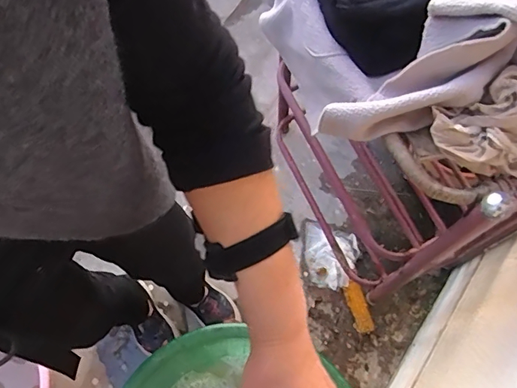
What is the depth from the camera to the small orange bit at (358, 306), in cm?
115.1
